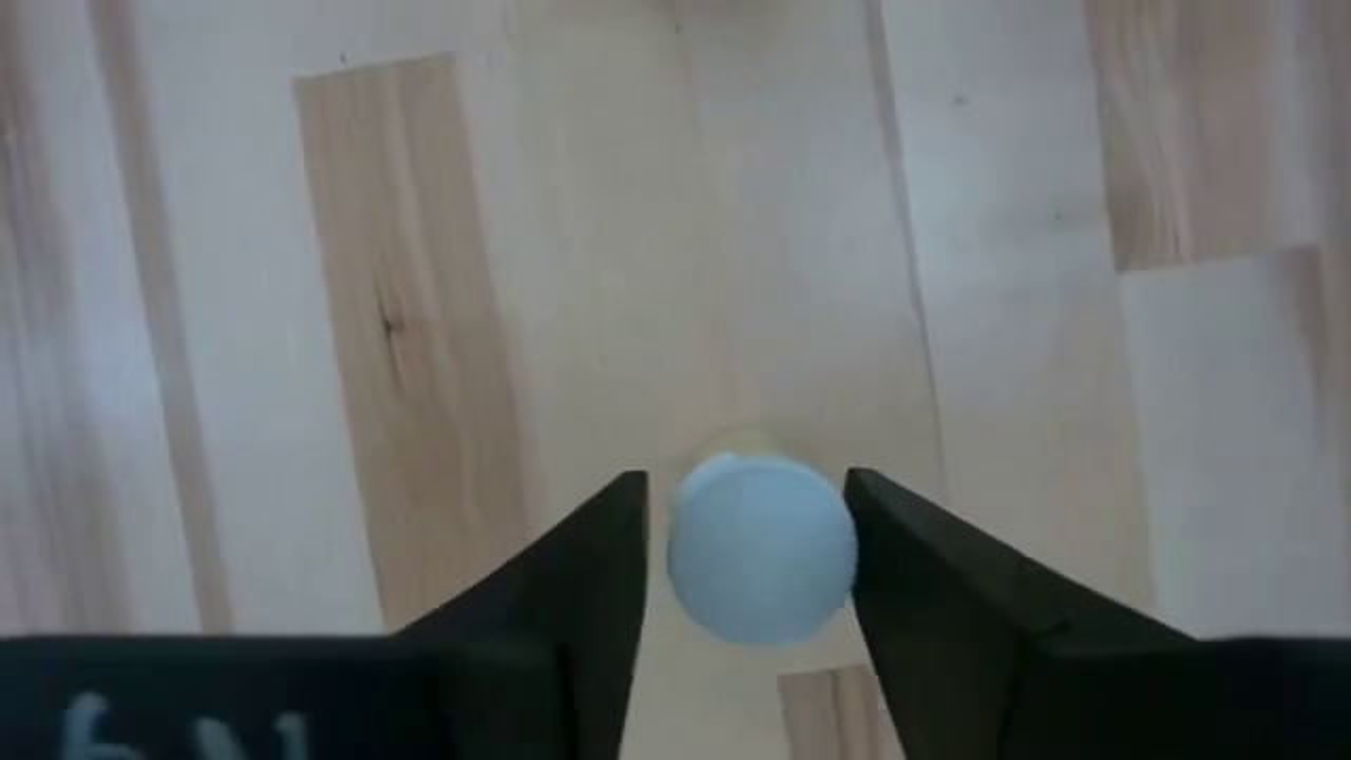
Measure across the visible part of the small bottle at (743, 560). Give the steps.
Real size ≈ 2.6 cm
Opposite edges: (689, 615), (826, 478)
Size in the image = √((826 - 689)² + (615 - 478)²) = 194 px
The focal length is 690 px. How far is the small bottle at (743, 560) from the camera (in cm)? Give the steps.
Depth = focal length × real size / size in the image = 690 × 2.6 / 194 = 9.2 cm
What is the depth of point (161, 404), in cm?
15.9
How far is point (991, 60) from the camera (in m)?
0.149
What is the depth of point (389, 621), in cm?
15.9
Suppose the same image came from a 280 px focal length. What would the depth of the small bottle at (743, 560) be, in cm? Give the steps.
Depth = focal length × real size / size in the image = 280 × 2.6 / 194 = 3.8 cm
